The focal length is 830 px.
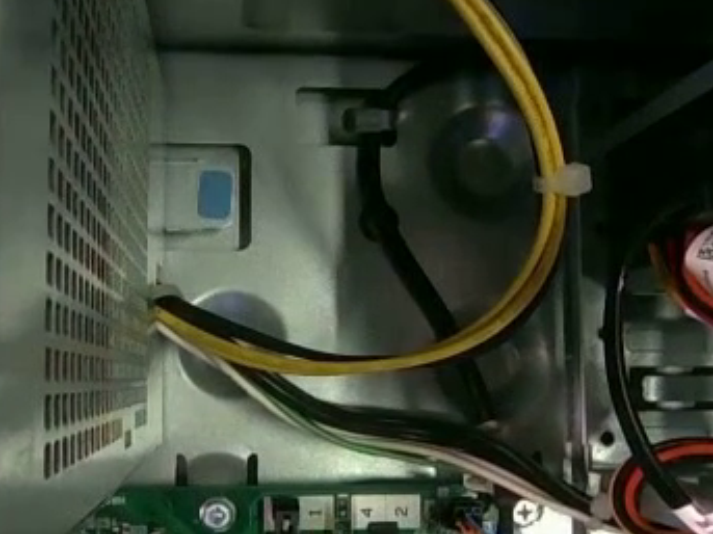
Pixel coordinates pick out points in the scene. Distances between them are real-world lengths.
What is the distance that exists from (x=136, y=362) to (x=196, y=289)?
0.06 meters

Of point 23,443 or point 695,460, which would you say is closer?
point 23,443

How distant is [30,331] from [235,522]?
0.446 feet

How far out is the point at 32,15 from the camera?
0.06 meters

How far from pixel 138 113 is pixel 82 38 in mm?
65

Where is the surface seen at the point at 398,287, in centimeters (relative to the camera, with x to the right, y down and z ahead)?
(1.0, 0.5, 21.1)

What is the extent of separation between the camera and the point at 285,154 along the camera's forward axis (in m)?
0.21

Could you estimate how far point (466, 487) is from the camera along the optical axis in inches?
7.66

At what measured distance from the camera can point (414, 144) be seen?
0.712ft

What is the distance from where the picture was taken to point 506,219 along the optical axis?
0.715 feet

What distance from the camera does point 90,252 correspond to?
0.09 meters

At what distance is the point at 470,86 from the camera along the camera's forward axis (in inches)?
8.70

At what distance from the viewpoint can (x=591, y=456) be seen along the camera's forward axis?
8.18 inches

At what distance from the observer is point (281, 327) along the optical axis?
0.20 m

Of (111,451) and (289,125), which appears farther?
(289,125)

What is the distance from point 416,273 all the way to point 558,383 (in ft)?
0.15

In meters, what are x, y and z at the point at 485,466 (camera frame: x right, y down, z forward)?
(0.029, 0.046, 0.189)

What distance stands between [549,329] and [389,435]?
5.2 centimetres

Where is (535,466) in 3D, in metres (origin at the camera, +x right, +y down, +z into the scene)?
(0.041, 0.046, 0.191)

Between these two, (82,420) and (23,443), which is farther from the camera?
(82,420)

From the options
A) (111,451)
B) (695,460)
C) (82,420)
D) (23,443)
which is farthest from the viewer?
(695,460)

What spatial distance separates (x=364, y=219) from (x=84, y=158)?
0.414 ft

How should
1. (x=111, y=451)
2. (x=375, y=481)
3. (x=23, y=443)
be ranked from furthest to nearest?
(x=375, y=481) → (x=111, y=451) → (x=23, y=443)
